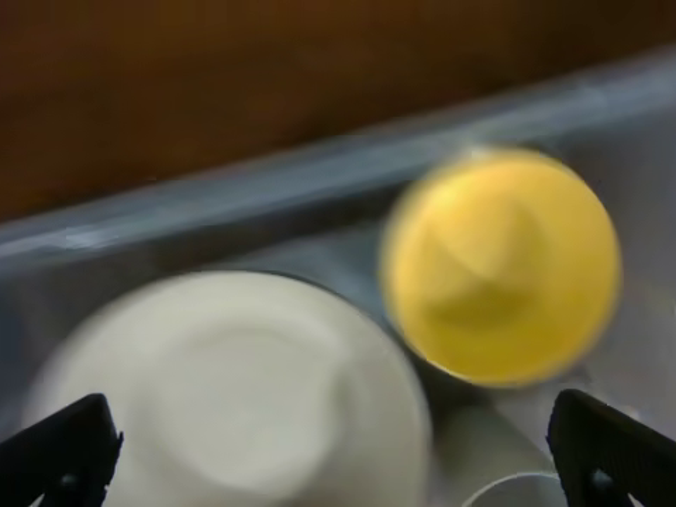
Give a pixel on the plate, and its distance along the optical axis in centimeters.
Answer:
(240, 387), 28.2 centimeters

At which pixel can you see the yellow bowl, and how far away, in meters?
(503, 265), 0.276 meters

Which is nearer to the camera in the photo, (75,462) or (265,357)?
(75,462)

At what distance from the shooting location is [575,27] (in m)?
0.289

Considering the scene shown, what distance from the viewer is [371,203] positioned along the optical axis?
295 mm

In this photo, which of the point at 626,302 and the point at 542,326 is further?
the point at 626,302

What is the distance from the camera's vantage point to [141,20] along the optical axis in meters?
0.279

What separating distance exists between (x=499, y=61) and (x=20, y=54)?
0.979 ft

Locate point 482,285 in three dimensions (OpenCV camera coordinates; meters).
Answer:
(0.088, 0.019, 0.277)

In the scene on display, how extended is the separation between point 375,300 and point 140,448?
17.2 cm

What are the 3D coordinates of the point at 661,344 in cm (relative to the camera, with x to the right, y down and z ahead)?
(22.8, 6.4, 31.9)

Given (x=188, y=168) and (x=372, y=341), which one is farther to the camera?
(x=188, y=168)

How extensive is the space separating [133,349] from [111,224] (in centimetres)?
10.9

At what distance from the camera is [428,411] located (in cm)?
31.5

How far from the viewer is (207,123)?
288 millimetres

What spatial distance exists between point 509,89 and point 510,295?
0.431ft

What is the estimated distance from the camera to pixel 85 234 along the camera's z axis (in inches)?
6.76

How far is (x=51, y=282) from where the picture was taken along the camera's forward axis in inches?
11.69

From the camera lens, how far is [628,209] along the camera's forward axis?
306 mm
